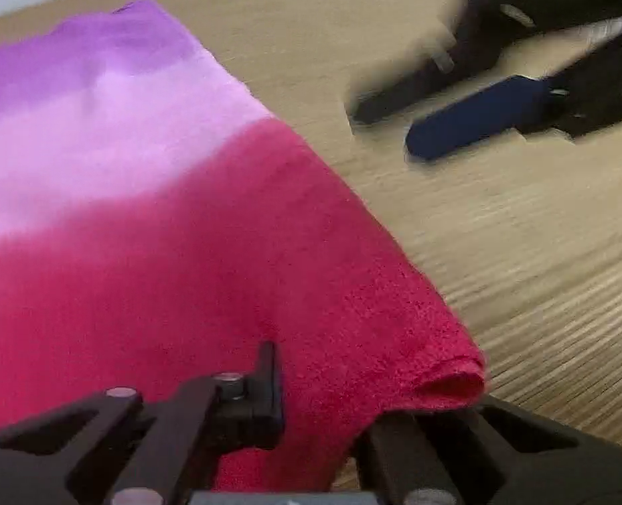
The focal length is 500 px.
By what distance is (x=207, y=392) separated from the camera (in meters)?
0.10

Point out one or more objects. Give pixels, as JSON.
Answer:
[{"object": "cloth", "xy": [31, 268]}, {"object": "wooden table", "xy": [586, 295]}]

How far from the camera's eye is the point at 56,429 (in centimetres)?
7.9

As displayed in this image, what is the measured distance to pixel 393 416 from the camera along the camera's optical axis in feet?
0.28

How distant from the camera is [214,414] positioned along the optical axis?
0.300ft

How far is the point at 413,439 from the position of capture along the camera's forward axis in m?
0.08

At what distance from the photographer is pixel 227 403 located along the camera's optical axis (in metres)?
0.10

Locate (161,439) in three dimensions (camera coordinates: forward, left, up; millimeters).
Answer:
(75, 24, -31)

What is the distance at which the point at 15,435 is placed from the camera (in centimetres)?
7.2

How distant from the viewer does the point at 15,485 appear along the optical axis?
56 millimetres

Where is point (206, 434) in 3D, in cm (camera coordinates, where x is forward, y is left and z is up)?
(8.4, 1.8, -3.3)

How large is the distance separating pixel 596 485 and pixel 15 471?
0.277 feet
